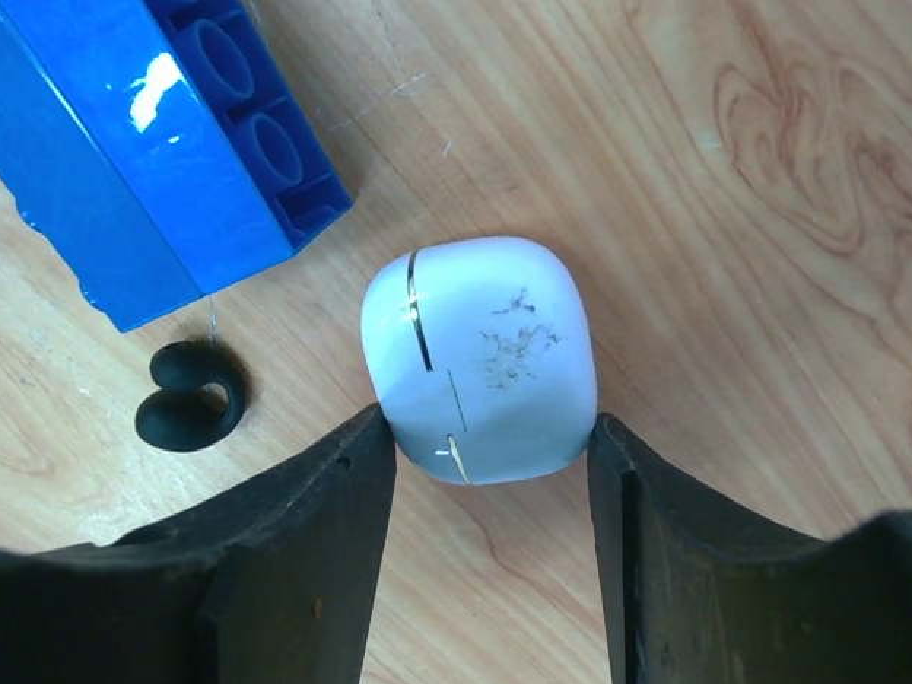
need width of the black earbud at (183, 419)
(in inches) Answer in JSON.

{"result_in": 0.8}

What is the depth value of the black earbud at (183, 419), in inches? Answer in JSON.

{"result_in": 5.7}

